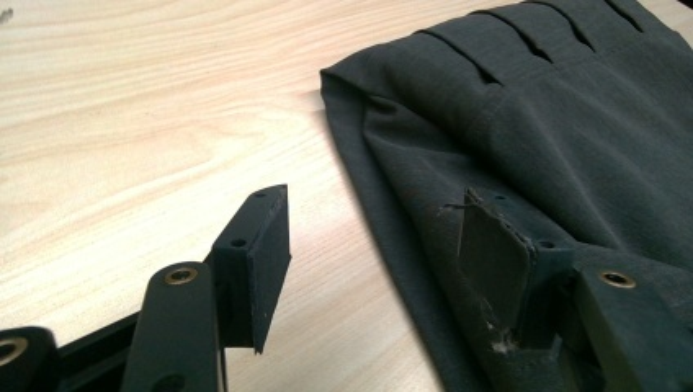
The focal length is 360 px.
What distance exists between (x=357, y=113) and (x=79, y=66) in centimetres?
16.0

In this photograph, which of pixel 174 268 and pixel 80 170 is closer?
pixel 174 268

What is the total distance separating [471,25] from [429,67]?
5.1 centimetres

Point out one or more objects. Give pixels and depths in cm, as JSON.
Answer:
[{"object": "cloth", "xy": [530, 123], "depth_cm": 17.5}]

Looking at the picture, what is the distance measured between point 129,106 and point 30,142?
4.6 centimetres

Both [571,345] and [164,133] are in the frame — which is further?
[164,133]

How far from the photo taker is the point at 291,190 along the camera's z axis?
17.9 centimetres

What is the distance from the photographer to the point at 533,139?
173 millimetres

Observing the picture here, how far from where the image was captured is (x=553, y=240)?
0.07 m

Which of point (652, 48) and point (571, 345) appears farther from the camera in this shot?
point (652, 48)

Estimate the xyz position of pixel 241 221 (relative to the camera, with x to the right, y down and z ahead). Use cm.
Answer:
(-2.4, 0.6, 8.3)

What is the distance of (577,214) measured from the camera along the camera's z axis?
16.4cm

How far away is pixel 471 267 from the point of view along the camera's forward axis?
0.09m

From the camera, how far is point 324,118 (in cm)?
21.2

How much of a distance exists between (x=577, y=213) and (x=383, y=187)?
0.09 meters

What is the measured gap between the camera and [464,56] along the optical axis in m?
0.20

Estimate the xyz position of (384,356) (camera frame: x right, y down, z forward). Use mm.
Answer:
(16, 65, 143)

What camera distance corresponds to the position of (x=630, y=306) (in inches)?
2.36
